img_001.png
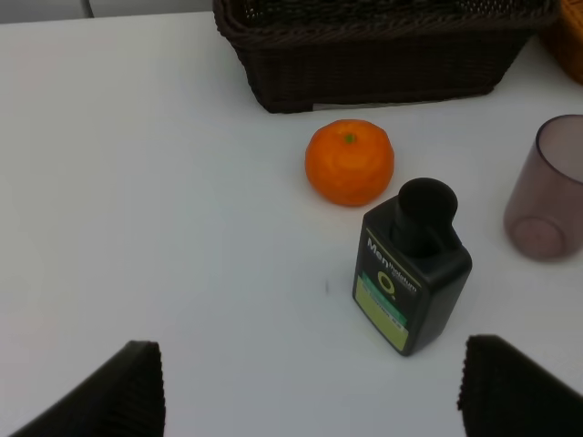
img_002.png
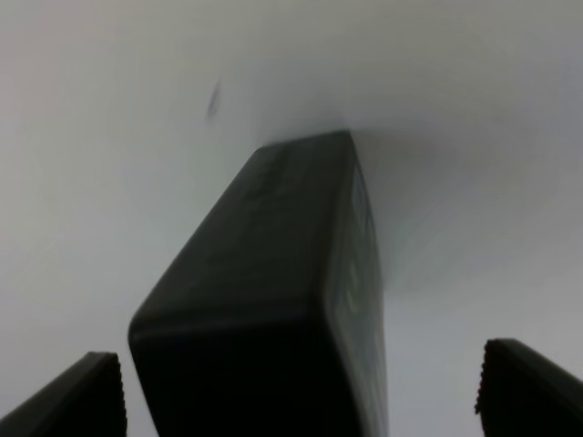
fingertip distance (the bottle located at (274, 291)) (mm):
42
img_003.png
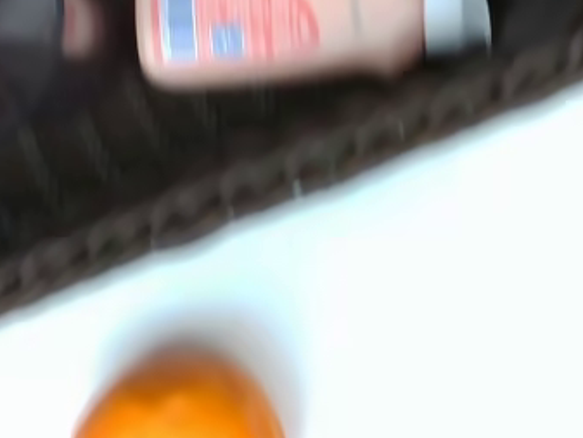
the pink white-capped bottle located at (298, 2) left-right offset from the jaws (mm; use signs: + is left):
-16
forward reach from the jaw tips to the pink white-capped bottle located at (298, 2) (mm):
223
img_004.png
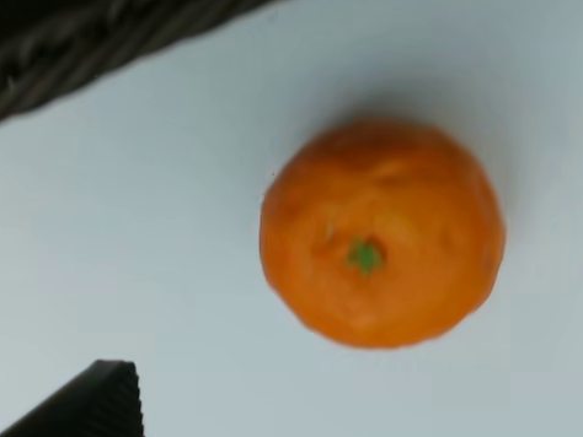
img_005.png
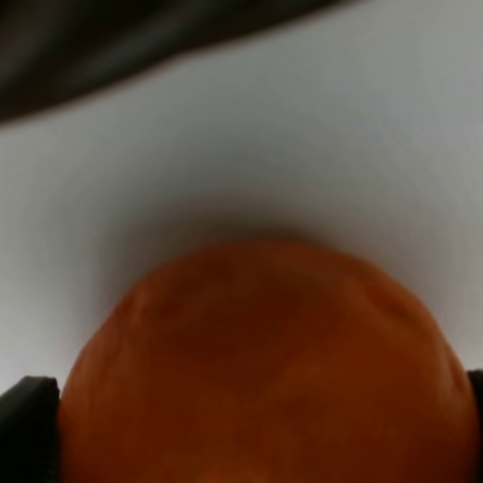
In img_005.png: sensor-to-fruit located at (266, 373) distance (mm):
90
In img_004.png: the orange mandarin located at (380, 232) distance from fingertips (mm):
82
